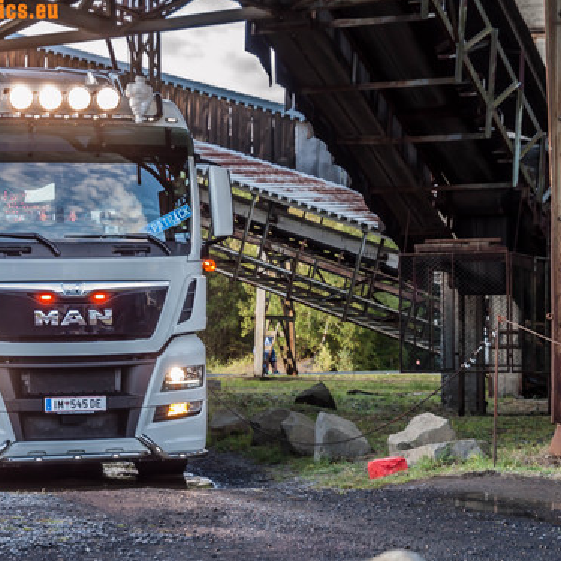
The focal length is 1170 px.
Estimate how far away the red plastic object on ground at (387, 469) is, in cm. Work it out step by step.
Edges: (367, 471), (407, 461)
Real size ~ 37.5 cm
Size in pixels = sqrt((407 - 367)**2 + (471 - 461)**2) = 41 px
Depth = focal length * real size / size in pixels = 1170 * 37.5 / 41 = 1070.1 cm
